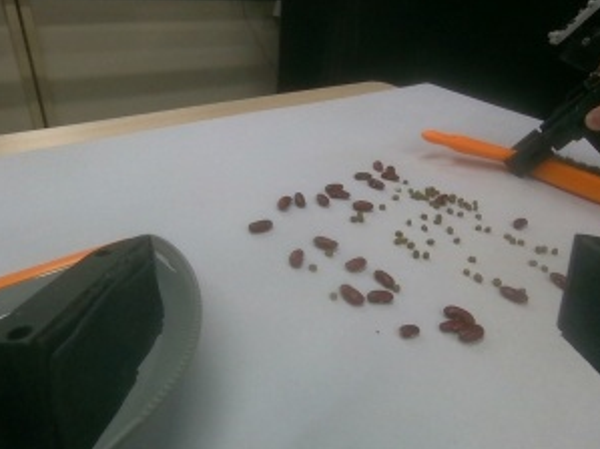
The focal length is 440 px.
depth at the point at (169, 363) (millimetres): 169
closer to viewer the point at (340, 417) vs the point at (117, 89): point at (340, 417)
the point at (420, 423) ↔ the point at (169, 363) distance (millimetres): 108
camera-to-point at (522, 71) distance (millimetres): 846
camera range to the point at (496, 289) (millimetres): 265
lens-to-point at (223, 435) distance (millimetres): 173
